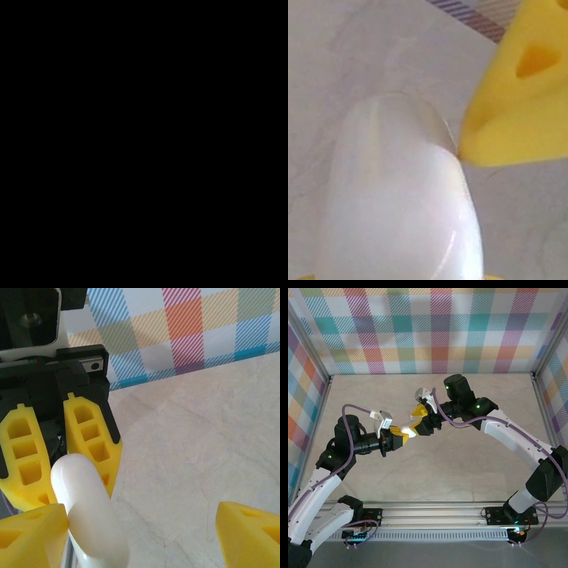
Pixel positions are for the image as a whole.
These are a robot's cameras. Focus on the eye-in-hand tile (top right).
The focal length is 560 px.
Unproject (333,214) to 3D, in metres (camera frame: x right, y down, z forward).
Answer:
(-0.012, 0.009, 0.071)

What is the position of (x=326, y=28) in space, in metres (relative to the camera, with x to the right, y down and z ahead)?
(-0.117, -0.128, 0.628)

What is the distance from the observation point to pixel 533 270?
503 millimetres

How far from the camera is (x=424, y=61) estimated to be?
2.163 ft

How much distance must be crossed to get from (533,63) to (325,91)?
0.487 metres

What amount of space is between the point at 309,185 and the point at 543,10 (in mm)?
405

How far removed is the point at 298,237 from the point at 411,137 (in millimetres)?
370

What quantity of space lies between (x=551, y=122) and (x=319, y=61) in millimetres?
522

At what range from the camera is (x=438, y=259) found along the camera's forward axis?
6.3cm

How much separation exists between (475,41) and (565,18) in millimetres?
670

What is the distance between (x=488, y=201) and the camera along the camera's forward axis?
0.540 meters

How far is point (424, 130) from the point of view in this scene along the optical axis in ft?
0.271

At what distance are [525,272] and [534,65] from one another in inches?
17.27

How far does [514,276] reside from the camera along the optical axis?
0.490 metres

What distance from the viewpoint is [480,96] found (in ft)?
0.268

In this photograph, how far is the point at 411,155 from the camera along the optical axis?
76mm

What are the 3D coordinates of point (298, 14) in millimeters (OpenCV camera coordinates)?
(-149, -144, 624)

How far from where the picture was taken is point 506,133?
8.4cm
